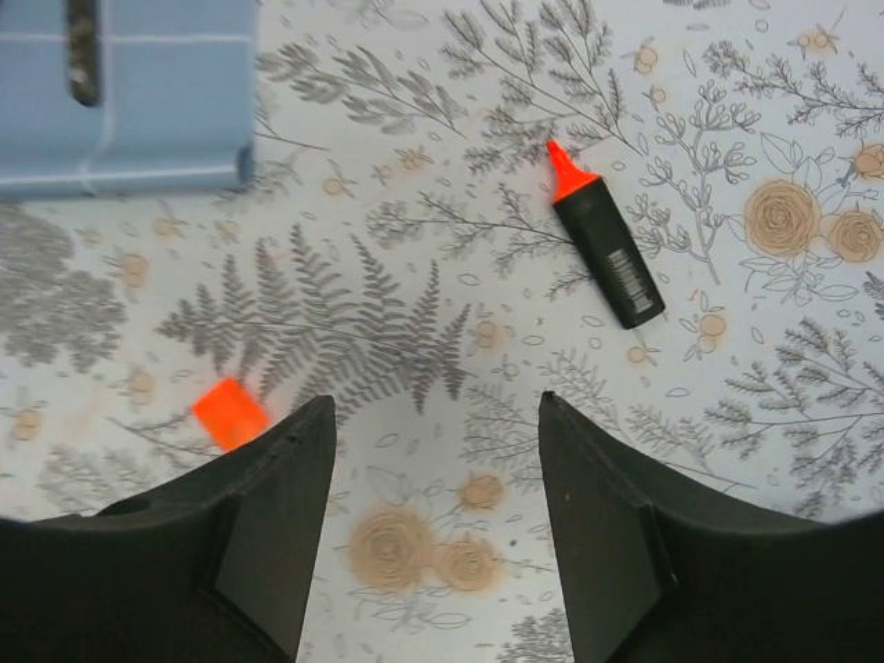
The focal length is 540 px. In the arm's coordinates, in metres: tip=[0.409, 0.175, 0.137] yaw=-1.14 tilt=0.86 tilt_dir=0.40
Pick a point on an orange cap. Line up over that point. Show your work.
Orange cap: at (228, 413)
Where the gripper would land: (433, 371)
Error right in the picture ≈ -0.100 m
Error up in the picture ≈ -0.020 m
Picture right, in the arm's axes = (cos(yaw), sin(yaw)) = (cos(-1.14), sin(-1.14)) = (0.418, -0.909)
Picture up, in the arm's axes = (-sin(yaw), cos(yaw)) = (0.909, 0.418)
Move = error right * picture right + error up * picture up = -0.100 * (0.418, -0.909) + (-0.020) * (0.909, 0.418) = (-0.060, 0.083) m
New position = tip + move = (0.409, 0.175) + (-0.060, 0.083) = (0.349, 0.258) m
Length of the move = sqrt((-0.060)^2 + 0.083^2) = 0.102 m
Lined up to begin with (within 0.02 m)? 0.102 >= 0.02, so no
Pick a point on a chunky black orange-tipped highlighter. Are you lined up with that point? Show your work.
Chunky black orange-tipped highlighter: at (584, 206)
Where the gripper would land: (433, 371)
Error right in the picture ≈ 0.072 m
Error up in the picture ≈ 0.080 m
Picture right, in the arm's axes = (cos(yaw), sin(yaw)) = (cos(-1.14), sin(-1.14)) = (0.418, -0.909)
Picture up, in the arm's axes = (-sin(yaw), cos(yaw)) = (0.909, 0.418)
Move = error right * picture right + error up * picture up = 0.072 * (0.418, -0.909) + 0.080 * (0.909, 0.418) = (0.103, -0.032) m
New position = tip + move = (0.409, 0.175) + (0.103, -0.032) = (0.512, 0.143) m
Length of the move = sqrt(0.103^2 + (-0.032)^2) = 0.108 m
Lined up (within 0.02 m)? 0.108 >= 0.02, so no
